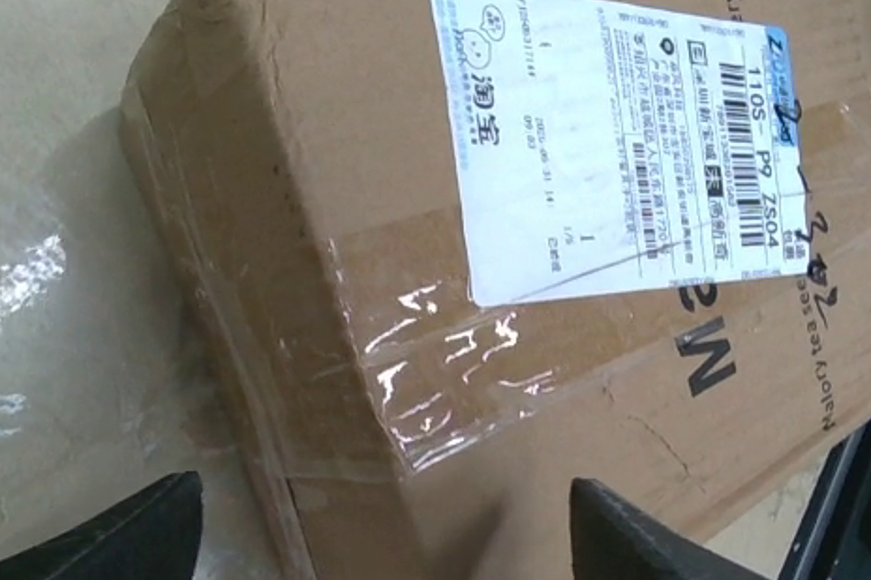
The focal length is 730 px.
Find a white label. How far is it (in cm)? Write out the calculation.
Pixel: (626, 136)
Edges: (608, 3), (637, 289)
Size in the image = sqrt((637 - 608)^2 + (289 - 3)^2) = 287 px
Actual size ≈ 7.5 cm
Depth = focal length * actual size / size in the image = 730 * 7.5 / 287 = 19.1 cm
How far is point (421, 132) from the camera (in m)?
0.156
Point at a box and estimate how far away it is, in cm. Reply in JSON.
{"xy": [421, 423], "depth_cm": 15.3}
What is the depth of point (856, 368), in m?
0.239
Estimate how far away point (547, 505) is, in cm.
16.9
